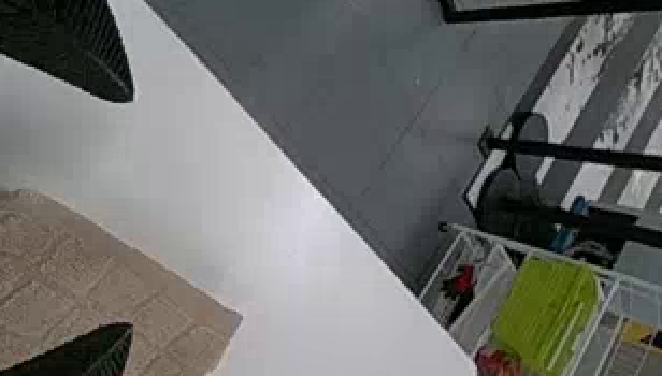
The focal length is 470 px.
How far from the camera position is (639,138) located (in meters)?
3.23

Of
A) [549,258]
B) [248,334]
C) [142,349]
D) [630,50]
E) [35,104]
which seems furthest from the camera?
[630,50]

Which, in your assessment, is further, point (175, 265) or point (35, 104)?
point (175, 265)

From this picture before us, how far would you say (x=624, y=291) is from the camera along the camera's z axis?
5.949ft

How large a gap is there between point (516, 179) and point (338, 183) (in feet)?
3.45

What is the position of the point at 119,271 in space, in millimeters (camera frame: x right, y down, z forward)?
(-111, 44, 238)

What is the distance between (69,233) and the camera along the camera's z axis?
21.9cm

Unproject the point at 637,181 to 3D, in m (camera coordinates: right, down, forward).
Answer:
(2.175, -0.043, 3.369)

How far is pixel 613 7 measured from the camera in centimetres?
126.0

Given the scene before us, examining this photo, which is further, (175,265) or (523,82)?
(523,82)

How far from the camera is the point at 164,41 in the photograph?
24.4cm

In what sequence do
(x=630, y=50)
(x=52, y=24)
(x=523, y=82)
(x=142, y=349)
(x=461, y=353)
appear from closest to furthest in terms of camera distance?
(x=52, y=24) < (x=142, y=349) < (x=461, y=353) < (x=523, y=82) < (x=630, y=50)

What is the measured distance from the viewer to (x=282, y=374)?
0.35 m

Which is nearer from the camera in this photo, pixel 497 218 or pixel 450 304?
pixel 450 304

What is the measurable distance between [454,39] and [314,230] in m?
1.55

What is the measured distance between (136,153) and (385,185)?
4.629ft

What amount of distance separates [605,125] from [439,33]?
1687mm

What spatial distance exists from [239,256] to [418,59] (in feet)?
4.71

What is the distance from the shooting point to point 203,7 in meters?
1.09

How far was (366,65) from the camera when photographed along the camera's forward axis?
1.46 metres

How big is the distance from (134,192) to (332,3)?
120.3 cm

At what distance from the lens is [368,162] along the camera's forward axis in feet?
5.09

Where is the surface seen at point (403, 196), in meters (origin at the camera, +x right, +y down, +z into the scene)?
(0.259, 0.033, 1.700)
